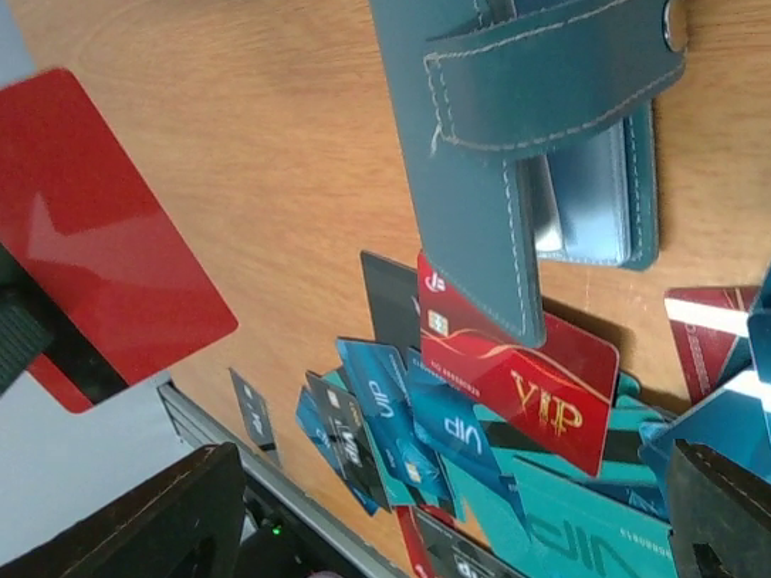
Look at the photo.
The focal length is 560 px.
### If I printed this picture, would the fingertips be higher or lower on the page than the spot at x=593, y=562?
Higher.

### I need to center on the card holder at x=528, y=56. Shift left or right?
Right.

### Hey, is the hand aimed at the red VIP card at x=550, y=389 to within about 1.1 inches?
No.

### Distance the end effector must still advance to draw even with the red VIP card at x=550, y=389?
3.0 inches.

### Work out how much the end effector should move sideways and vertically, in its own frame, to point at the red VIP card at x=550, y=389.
1.2 inches right and 1.6 inches down.

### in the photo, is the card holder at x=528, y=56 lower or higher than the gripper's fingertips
Higher.

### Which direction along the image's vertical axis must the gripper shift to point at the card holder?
Up.

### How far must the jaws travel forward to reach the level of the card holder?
0.9 inches.

